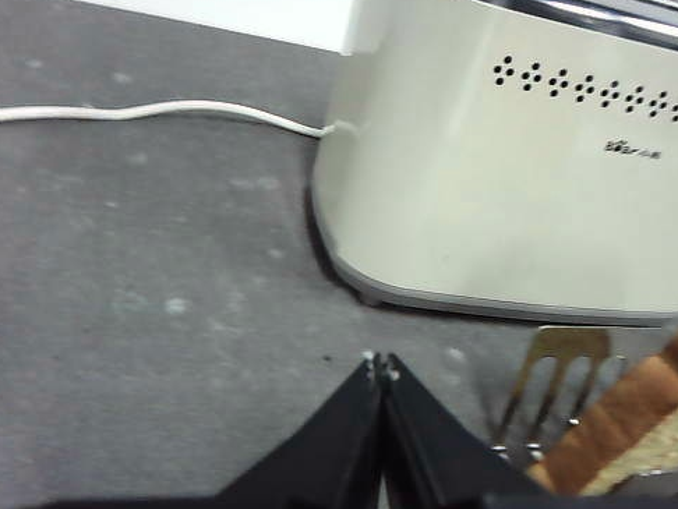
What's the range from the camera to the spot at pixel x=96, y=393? About 26.8 centimeters.
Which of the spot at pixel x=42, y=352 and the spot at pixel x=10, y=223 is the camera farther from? The spot at pixel x=10, y=223.
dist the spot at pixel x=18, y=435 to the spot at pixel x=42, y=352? About 4.4 centimeters.
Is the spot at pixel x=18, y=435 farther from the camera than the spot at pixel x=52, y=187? No.
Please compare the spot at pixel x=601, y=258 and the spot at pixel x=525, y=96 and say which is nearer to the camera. The spot at pixel x=525, y=96.
